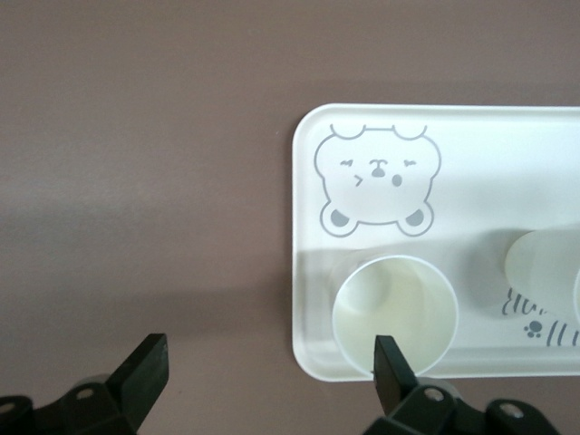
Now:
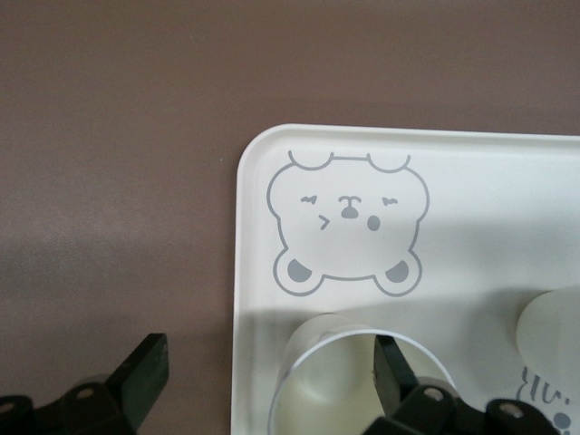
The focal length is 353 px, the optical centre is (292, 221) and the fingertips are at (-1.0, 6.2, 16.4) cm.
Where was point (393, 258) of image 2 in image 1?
[412, 207]
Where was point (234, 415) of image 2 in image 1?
[294, 324]
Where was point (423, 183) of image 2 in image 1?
[437, 148]
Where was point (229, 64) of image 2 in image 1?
[282, 54]
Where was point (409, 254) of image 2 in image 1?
[424, 204]
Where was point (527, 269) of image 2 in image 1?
[516, 214]
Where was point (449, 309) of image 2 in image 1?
[454, 245]
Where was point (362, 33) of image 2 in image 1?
[390, 24]
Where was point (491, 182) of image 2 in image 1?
[491, 146]
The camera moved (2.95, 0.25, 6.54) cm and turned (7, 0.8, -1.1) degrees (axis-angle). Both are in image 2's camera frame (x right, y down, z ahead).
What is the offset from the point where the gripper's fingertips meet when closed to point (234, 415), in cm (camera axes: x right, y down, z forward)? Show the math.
Match in image 1: (294, 324)
Lens distortion: small
With the camera's turn undone = (294, 324) rotated by (-7, -0.8, 1.1) degrees = (287, 373)
Disparity in x = 287 − 234 = 53 px
Pixels from centre = 287 − 292 = -5 px
Depth = (focal length × move right − pixels from centre × move ahead) ÷ disparity = (353 × 2.95 − (-5) × 6.54) ÷ 53 = (1041.35 − (-32.7)) ÷ 53 = 1074.05 ÷ 53 = 20.3 cm
Right of the camera = (x − centre x) × depth ÷ focal length = (234 − 292) × 20.3 ÷ 353 = -3.3 cm
Down from the camera = (y − centre y) × depth ÷ focal length = (415 − 221) × 20.3 ÷ 353 = 11.2 cm
Offset = (right, down, depth) − fingertips = (-3.3, 11.2, 20.3) − (-1.0, 6.2, 16.4) = (-2.3, 5.0, 3.9) cm
Between the fingers? no
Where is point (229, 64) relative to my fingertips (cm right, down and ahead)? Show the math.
Match in image 1: (282, 54)
Lens distortion: small
With the camera's turn undone = (282, 54) rotated by (-7, -0.8, 1.1) degrees = (280, 104)
Disparity in x = 280 − 229 = 51 px
Pixels from centre = 280 − 292 = -12 px
Depth = (focal length × move right − pixels from centre × move ahead) ÷ disparity = (353 × 2.95 − (-12) × 6.54) ÷ 51 = (1041.35 − (-78.48)) ÷ 51 = 1119.83 ÷ 51 = 22.0 cm
Right of the camera = (x − centre x) × depth ÷ focal length = (229 − 292) × 22.0 ÷ 353 = -3.9 cm
Down from the camera = (y − centre y) × depth ÷ focal length = (64 − 221) × 22.0 ÷ 353 = -9.8 cm
Offset = (right, down, depth) − fingertips = (-3.9, -9.8, 22.0) − (-1.0, 6.2, 16.4) = (-2.9, -16.0, 5.6) cm
Between the fingers? no
